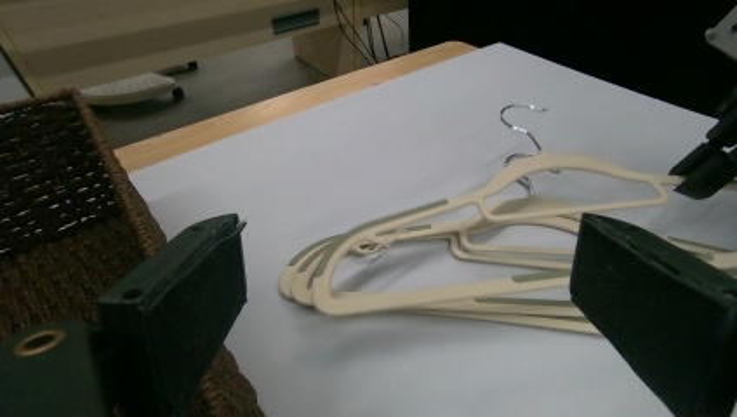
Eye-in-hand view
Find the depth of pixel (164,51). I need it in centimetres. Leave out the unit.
127.9

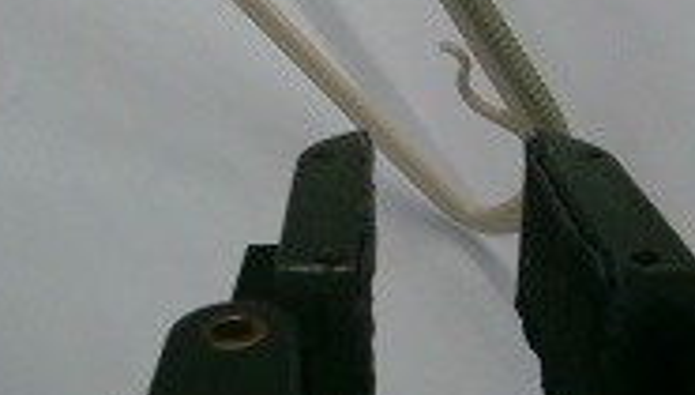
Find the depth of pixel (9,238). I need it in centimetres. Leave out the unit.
25.2

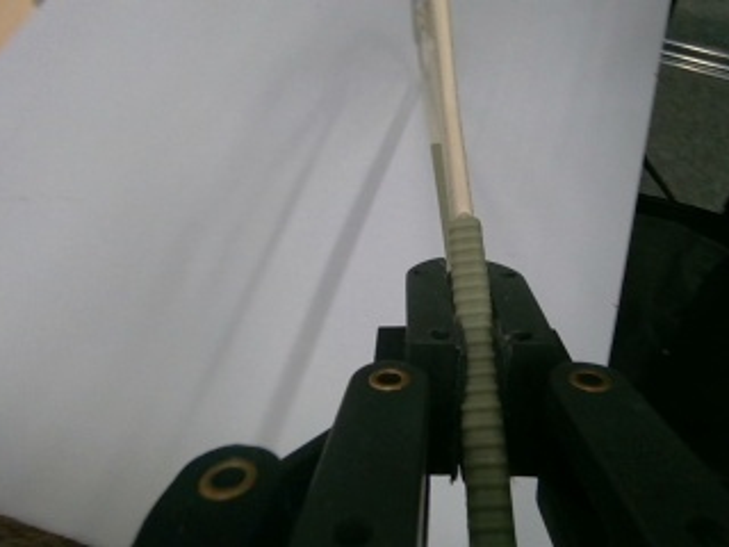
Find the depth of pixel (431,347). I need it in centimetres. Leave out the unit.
8.0

